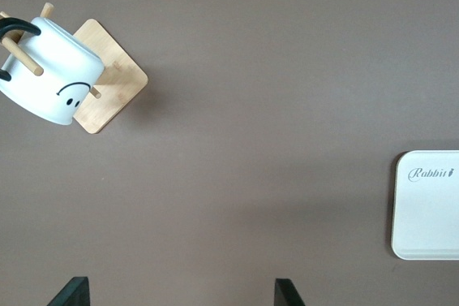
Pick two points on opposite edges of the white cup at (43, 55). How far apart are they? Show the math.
True span ≈ 9.2 cm
Endpoints: (14, 100), (61, 28)
Span in pixels = √((61 - 14)² + (100 - 28)²) = 86 px
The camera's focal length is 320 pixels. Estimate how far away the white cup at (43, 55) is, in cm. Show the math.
Depth = focal length × true span / span in pixels = 320 × 9.2 / 86 = 34.2 cm
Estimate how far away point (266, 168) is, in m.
0.626
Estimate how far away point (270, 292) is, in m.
0.656
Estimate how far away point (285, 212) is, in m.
0.635
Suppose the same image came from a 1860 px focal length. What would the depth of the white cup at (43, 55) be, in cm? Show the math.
Depth = focal length × true span / span in pixels = 1860 × 9.2 / 86 = 199.0 cm
